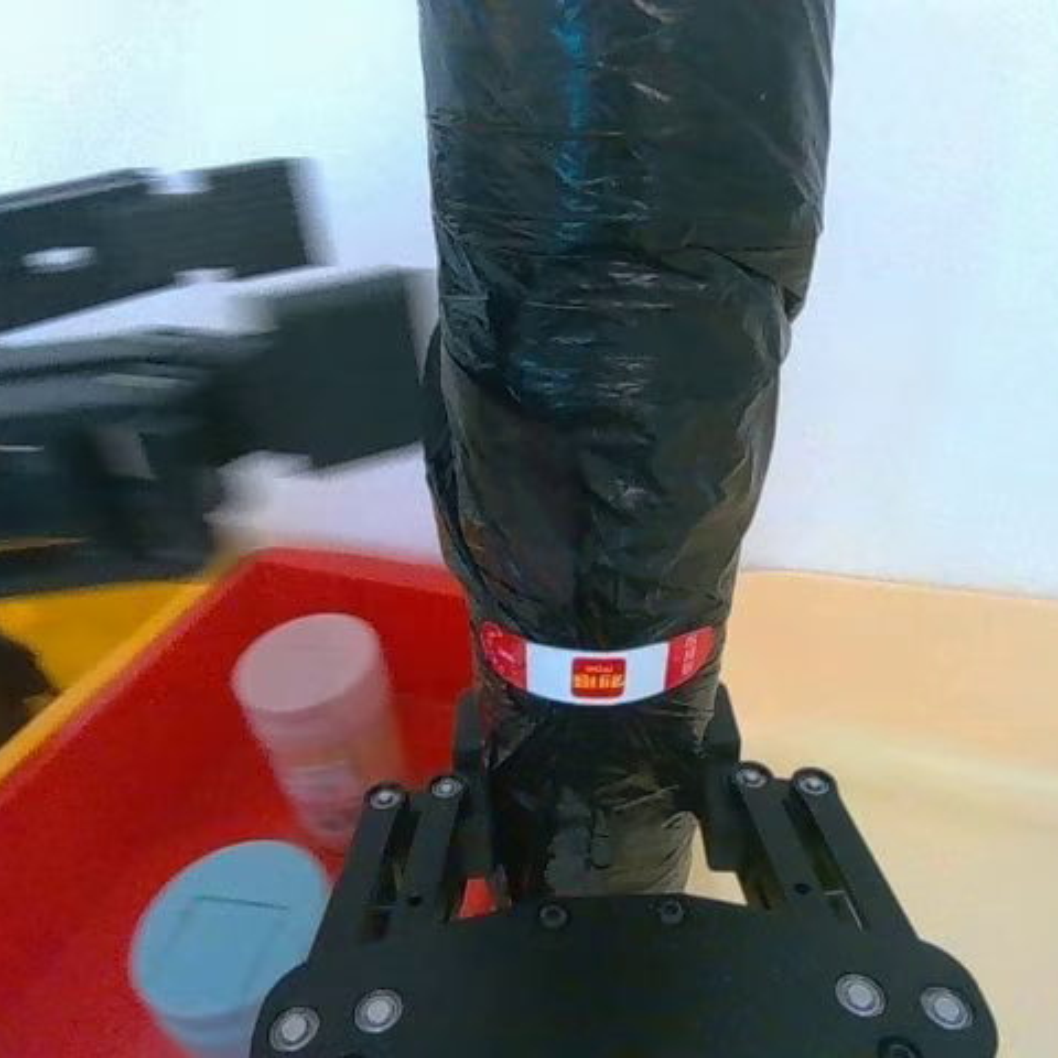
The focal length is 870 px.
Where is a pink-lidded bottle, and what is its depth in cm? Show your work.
Pixel: (314, 693)
Opposite edges: (271, 758), (391, 698)
Size in pixels = √((391 − 271)² + (758 − 698)²) = 134 px
Real size ≈ 4.6 cm
Depth = focal length × real size ÷ size in pixels = 870 × 4.6 ÷ 134 = 29.9 cm
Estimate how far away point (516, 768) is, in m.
0.15
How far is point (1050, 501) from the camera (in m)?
0.28
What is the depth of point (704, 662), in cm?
14.1
